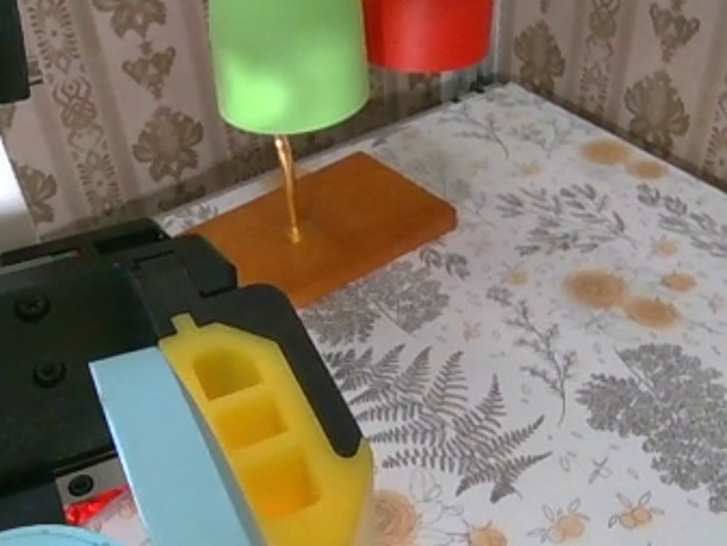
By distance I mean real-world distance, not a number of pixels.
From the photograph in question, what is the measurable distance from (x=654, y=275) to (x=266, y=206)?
0.954ft

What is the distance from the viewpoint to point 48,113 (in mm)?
690

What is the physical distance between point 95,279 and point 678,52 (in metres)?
0.641

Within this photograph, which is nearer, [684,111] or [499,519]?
[499,519]

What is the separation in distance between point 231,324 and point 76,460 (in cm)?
5.1

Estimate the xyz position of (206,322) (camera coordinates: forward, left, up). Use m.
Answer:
(0.148, 0.028, -0.009)

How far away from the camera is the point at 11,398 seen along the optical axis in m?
0.154

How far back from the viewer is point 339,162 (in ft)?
2.347

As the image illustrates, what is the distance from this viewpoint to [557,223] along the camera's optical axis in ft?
2.153

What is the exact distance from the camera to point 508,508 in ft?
1.485

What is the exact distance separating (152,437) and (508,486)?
408mm

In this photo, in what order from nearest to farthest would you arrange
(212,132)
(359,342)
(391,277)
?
(359,342) < (391,277) < (212,132)

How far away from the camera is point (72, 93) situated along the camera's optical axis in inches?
27.34

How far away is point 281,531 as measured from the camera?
121 mm

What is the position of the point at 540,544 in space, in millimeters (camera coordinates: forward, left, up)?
(433, -91, -141)

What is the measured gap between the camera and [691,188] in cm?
68.1

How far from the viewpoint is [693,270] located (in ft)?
1.979

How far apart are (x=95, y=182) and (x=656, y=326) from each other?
47.9cm

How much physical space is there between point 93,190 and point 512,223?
0.366 meters

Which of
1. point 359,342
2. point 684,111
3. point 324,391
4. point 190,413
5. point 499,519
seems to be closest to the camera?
point 190,413

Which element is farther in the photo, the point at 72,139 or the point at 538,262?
the point at 72,139

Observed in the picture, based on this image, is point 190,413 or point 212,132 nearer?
point 190,413

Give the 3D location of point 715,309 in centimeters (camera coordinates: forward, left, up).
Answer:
(56.9, -22.7, -2.5)
